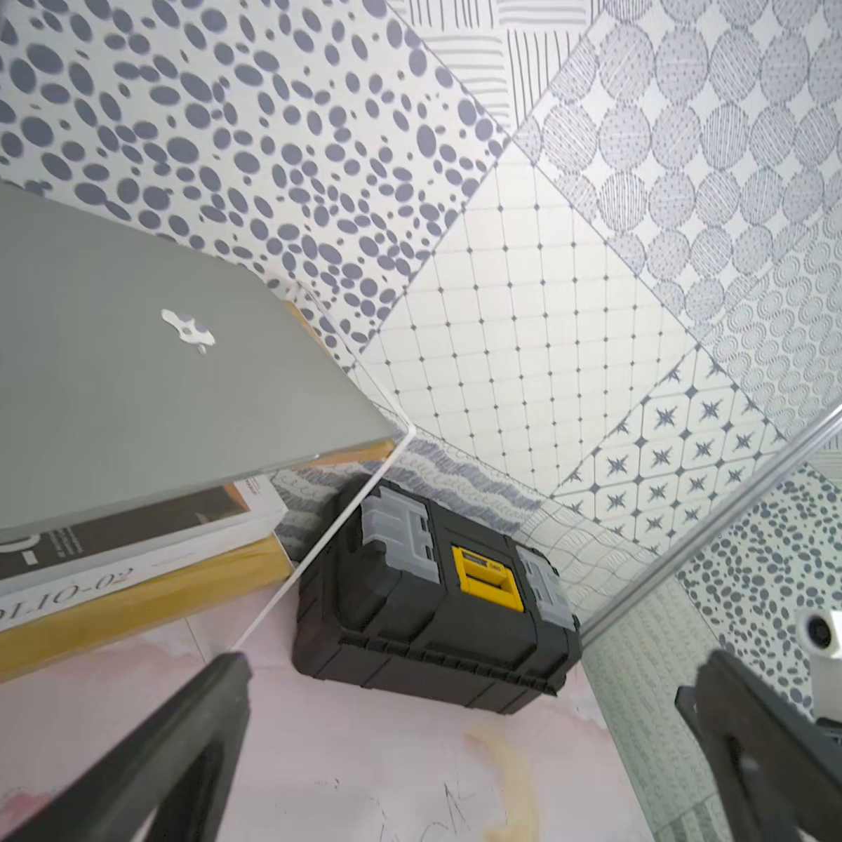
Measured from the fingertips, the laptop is 8.7 inches away.
